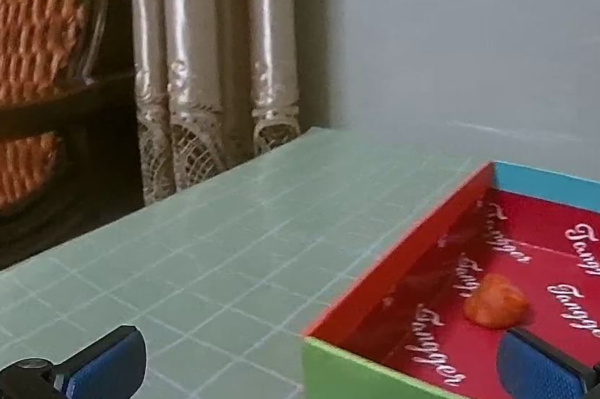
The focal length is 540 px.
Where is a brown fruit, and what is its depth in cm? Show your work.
Location: (496, 303)
Endpoints: (480, 325), (513, 284)
Size in pixels = √((513 - 480)² + (325 - 284)²) = 53 px
Real size ≈ 2.8 cm
Distance = focal length × real size / size in pixels = 540 × 2.8 / 53 = 28.5 cm
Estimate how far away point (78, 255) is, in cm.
35.0
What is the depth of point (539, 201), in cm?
34.6
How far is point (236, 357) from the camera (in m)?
0.257
